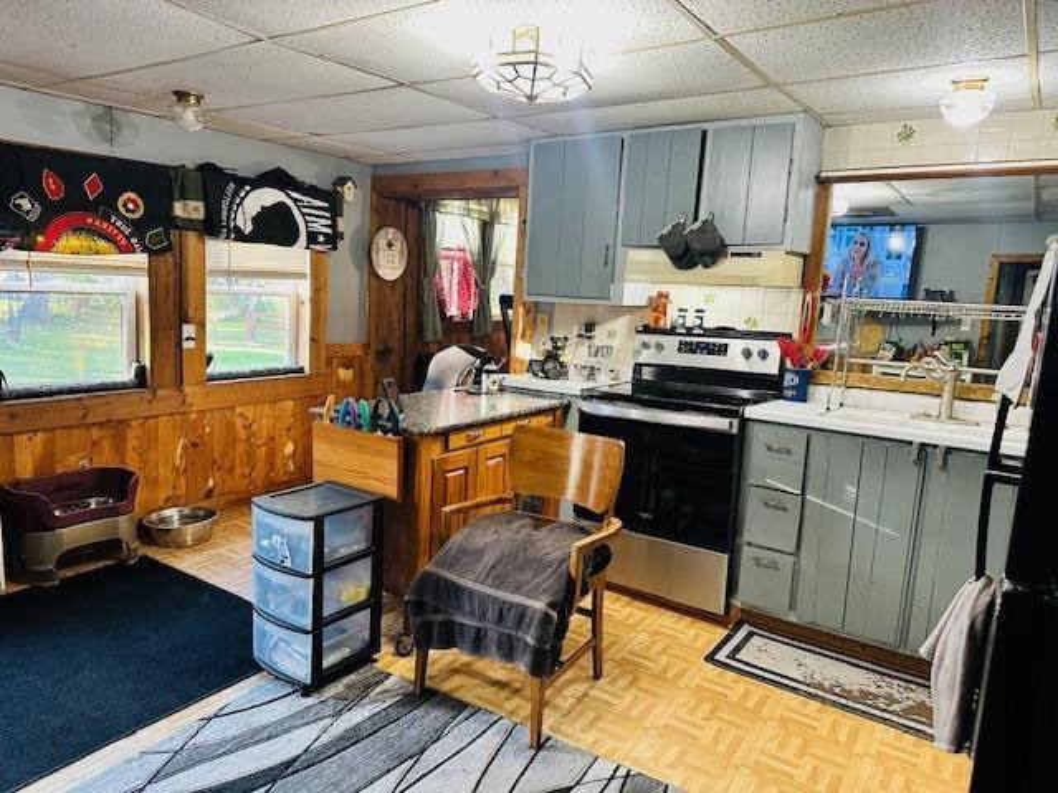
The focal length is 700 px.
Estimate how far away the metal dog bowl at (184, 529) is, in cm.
378.3
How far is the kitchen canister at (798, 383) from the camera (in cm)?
334.0
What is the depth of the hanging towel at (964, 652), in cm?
116.7
